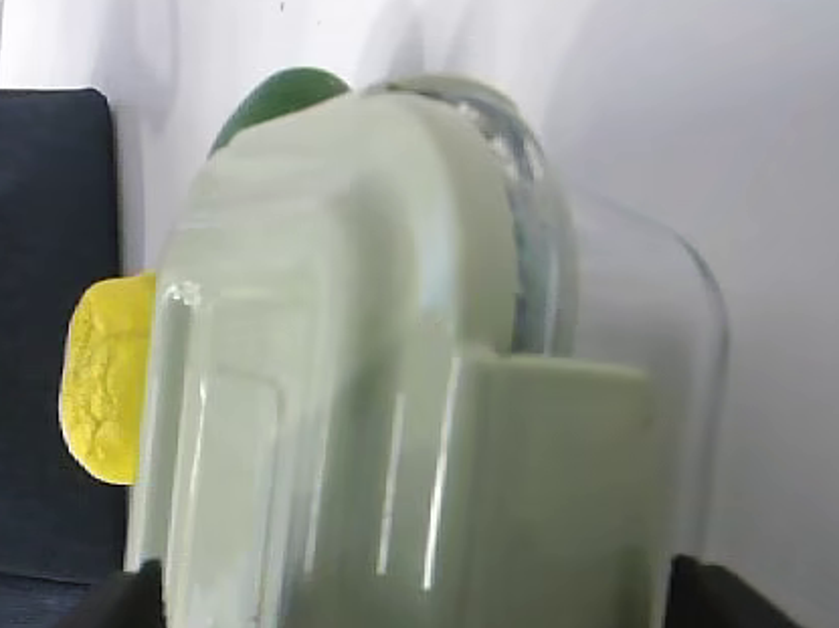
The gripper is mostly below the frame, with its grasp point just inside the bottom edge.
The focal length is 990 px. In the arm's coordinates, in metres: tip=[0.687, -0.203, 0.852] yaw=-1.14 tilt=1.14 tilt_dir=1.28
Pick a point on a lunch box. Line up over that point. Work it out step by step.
Lunch box: at (415, 517)
Spot straight below the gripper: (409, 625)
Error right in the image ≈ 0.013 m
Error up in the image ≈ 0.012 m
Image right, in the arm's axes = (cos(yaw), sin(yaw)) = (cos(-1.14), sin(-1.14)) = (0.418, -0.909)
Image up, in the arm's axes = (-sin(yaw), cos(yaw)) = (0.909, 0.418)
Move = error right · image right + error up · image up = 0.013 · (0.418, -0.909) + 0.012 · (0.909, 0.418) = (0.016, -0.007) m
Target = tip + move = (0.687, -0.203) + (0.016, -0.007) = (0.703, -0.210) m
Length of the move = √(0.016² + (-0.007)²) = 0.017 m
Lined up before the move (within 0.02 m)? 0.017 < 0.02, so yes
